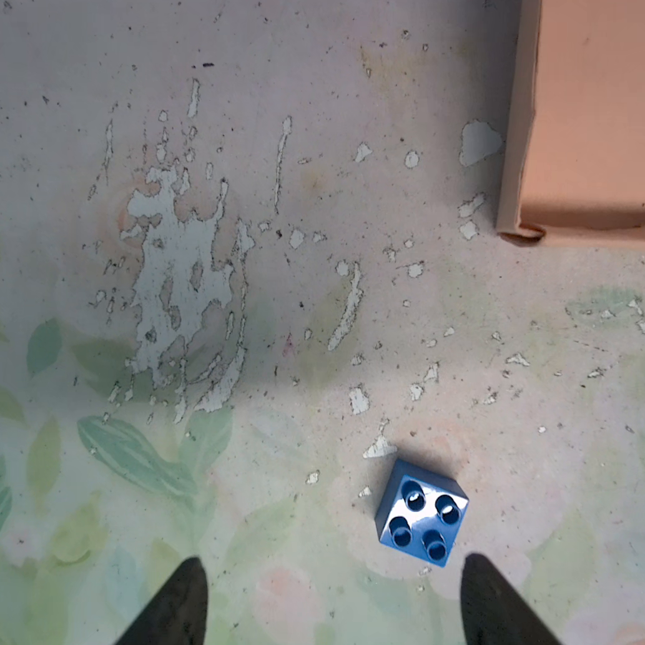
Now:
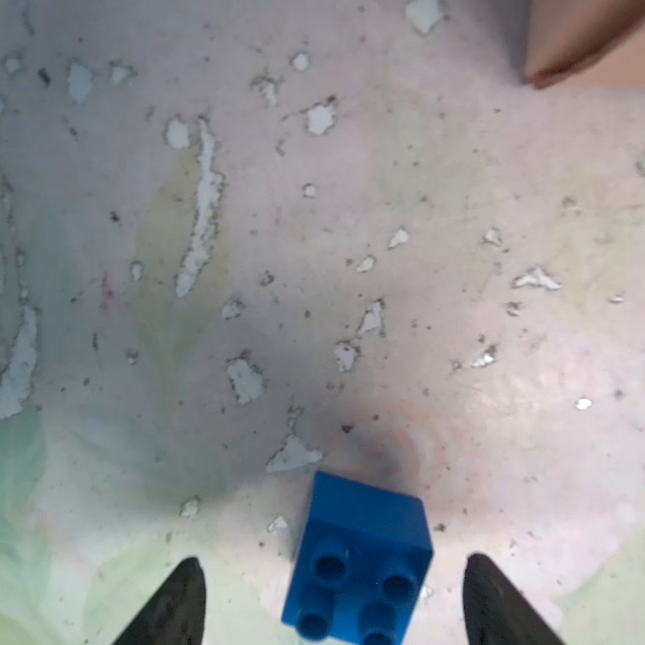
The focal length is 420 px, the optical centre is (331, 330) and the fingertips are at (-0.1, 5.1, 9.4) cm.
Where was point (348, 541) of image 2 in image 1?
[419, 489]
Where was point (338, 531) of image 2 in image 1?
[414, 483]
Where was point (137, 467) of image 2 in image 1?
[284, 449]
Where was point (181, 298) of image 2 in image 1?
[330, 351]
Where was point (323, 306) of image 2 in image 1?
[406, 363]
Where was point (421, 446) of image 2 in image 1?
[453, 448]
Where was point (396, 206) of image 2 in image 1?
[449, 315]
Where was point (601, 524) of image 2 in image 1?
[552, 503]
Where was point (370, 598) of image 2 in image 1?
[430, 525]
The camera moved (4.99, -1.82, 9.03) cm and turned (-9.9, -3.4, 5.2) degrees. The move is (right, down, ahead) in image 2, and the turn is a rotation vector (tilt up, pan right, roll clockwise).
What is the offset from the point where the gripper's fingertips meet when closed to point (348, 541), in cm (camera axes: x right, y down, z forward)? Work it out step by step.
In image 1: (419, 489)
Lens distortion: small
With the camera's turn undone = (419, 489) rotated by (9.9, 3.4, -5.2) degrees = (451, 403)
Shift in y = 403 - 541 = -138 px
Pixels from centre = 403 - 330 = 73 px
Depth = (focal length · move down - pixels from centre · move ahead) / shift = (420 · (-1.82) - 73 · 9.03) / (-138) = (-764.4 - 659.19) / (-138) = -1423.59 / (-138) = 10.3 cm
Right of the camera ≈ 0.4 cm
Down from the camera ≈ 4.8 cm
Offset = (right, down, depth) - fingertips = (0.4, 4.8, 10.3) - (-0.1, 5.1, 9.4) = (0.5, -0.3, 0.9) cm
Would the fingertips close on that exact spot? maybe
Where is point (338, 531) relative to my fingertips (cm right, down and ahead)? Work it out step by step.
In image 1: (414, 483)
Lens distortion: small
With the camera's turn undone = (414, 483) rotated by (9.9, 3.4, -5.2) degrees = (446, 398)
Shift in y = 398 - 531 = -133 px
Pixels from centre = 398 - 330 = 68 px
Depth = (focal length · move down - pixels from centre · move ahead) / shift = (420 · (-1.82) - 68 · 9.03) / (-133) = (-764.4 - 614.04) / (-133) = -1378.44 / (-133) = 10.4 cm
Right of the camera ≈ 0.2 cm
Down from the camera ≈ 4.6 cm
Offset = (right, down, depth) - fingertips = (0.2, 4.6, 10.4) - (-0.1, 5.1, 9.4) = (0.3, -0.5, 1.0) cm
Would the fingertips close on that exact spot? maybe
